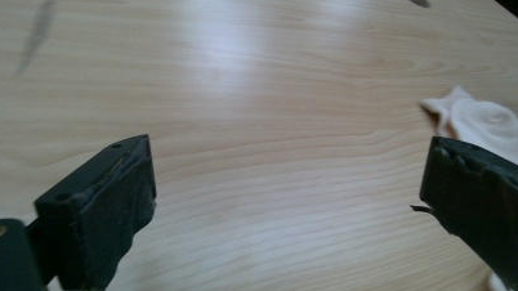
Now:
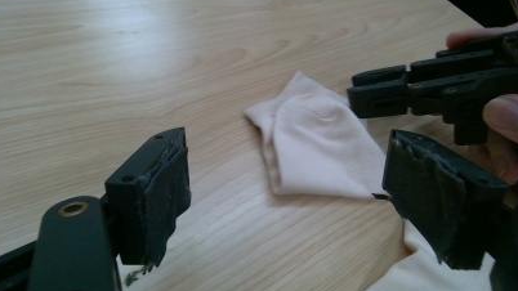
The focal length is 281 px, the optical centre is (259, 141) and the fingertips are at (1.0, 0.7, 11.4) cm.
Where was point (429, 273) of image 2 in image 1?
out of view
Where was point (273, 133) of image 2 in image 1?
[451, 119]
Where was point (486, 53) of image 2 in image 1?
out of view
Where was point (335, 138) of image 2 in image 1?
[499, 135]
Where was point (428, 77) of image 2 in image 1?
out of view
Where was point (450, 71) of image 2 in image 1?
out of view
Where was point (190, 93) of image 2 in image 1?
[379, 80]
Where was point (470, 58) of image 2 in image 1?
out of view
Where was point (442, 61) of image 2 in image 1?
out of view
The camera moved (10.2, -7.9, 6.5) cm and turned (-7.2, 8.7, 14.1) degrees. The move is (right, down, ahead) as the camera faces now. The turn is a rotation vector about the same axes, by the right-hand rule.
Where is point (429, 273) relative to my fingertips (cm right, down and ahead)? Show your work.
Same point in image 1: out of view, so can't triangulate
Estimated depth ≈ 15.8 cm
Right of the camera ≈ 9.7 cm
Down from the camera ≈ 7.5 cm
From the fingertips = (right, down, depth) - fingertips = (9.7, 7.5, 15.8) - (1.0, 0.7, 11.4) = (8.7, 6.8, 4.4) cm
Is that point where the fingertips would close? no
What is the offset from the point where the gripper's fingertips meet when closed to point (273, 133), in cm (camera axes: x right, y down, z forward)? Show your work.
Same point in image 1: (451, 119)
Lens distortion: small
With the camera's turn undone = (451, 119) rotated by (7.2, -8.7, -14.1) degrees = (384, 48)
Shift in x = 384 - 273 = 111 px
Pixels from centre = 384 - 259 = 125 px
Depth = (focal length * move right - pixels from centre * move ahead) / shift = (281 * 10.2 - 125 * 6.5) / 111 = (2866.2 - 812.5) / 111 = 2053.7 / 111 = 18.5 cm
Right of the camera = (x - centre x) * depth / focal length = (273 - 259) * 18.5 / 281 = 0.9 cm
Down from the camera = (y - centre y) * depth / focal length = (133 - 141) * 18.5 / 281 = -0.5 cm
From the fingertips = (right, down, depth) - fingertips = (0.9, -0.5, 18.5) - (1.0, 0.7, 11.4) = (-0.1, -1.2, 7.1) cm
Is that point where the fingertips would close? no
